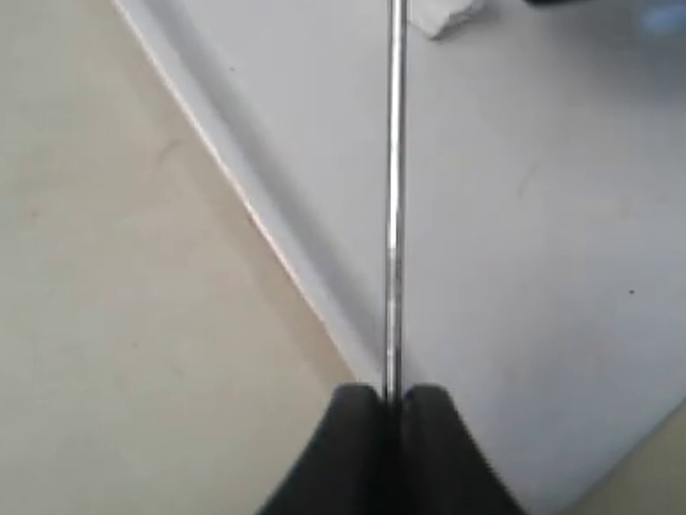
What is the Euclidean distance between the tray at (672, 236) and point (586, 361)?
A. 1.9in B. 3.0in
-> A. 1.9in
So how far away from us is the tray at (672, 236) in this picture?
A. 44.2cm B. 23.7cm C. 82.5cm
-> B. 23.7cm
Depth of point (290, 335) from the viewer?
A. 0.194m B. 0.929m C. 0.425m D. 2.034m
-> A. 0.194m
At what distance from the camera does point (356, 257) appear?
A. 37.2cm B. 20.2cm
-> B. 20.2cm
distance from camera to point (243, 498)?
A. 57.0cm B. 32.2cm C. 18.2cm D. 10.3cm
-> C. 18.2cm
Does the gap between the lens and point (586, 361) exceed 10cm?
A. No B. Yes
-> B. Yes
